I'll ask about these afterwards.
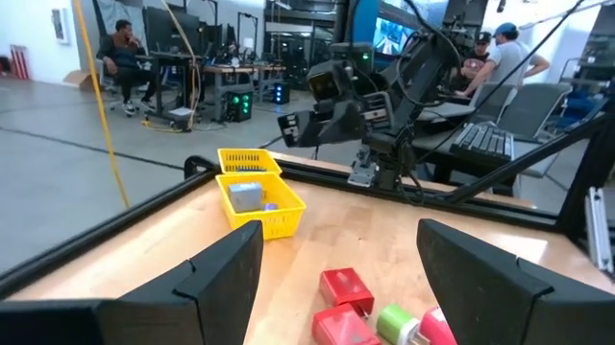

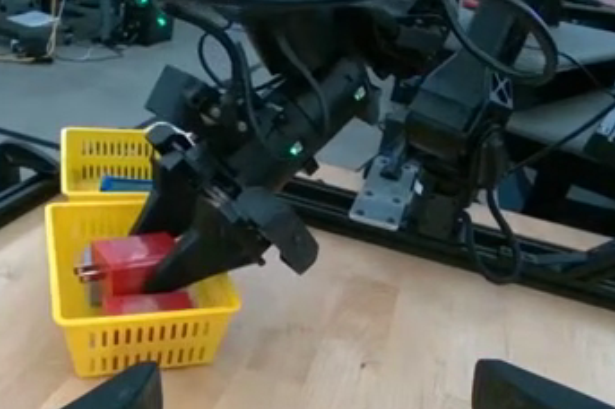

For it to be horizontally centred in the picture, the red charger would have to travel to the right.
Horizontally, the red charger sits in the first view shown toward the right.
